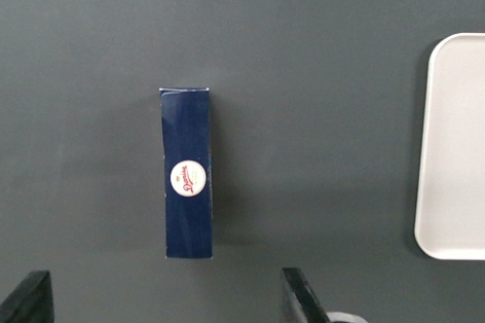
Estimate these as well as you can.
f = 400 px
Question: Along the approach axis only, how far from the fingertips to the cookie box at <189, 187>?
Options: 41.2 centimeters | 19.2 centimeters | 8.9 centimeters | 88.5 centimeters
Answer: 19.2 centimeters

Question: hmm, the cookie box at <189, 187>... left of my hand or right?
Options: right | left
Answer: right

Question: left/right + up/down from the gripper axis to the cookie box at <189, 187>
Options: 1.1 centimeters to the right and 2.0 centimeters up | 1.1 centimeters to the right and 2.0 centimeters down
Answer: 1.1 centimeters to the right and 2.0 centimeters down

